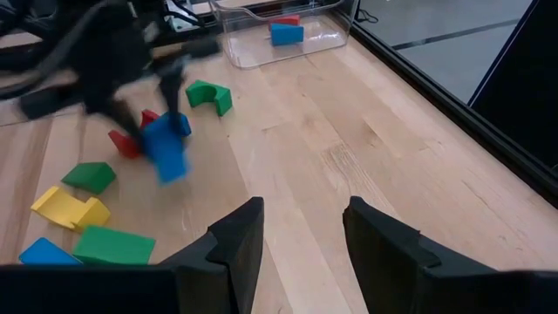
Estimate how far from the lens the block near (164, 150) is. Round it. Reply in plain English.
Answer: Seen from the camera, the block near (164, 150) lies at a depth of 29 cm.
What's the z-distance of the surface at (116, 209) from the camera? Round it. Reply in plain English.
Answer: Seen from the camera, the surface at (116, 209) lies at a depth of 31 cm.
Is the surface at (226, 247) out past 3 cm from the camera? Answer yes or no.
Answer: yes
Determine whether the surface at (10, 151) is positioned farther from the camera than the surface at (302, 18). Answer yes or no.
Answer: no
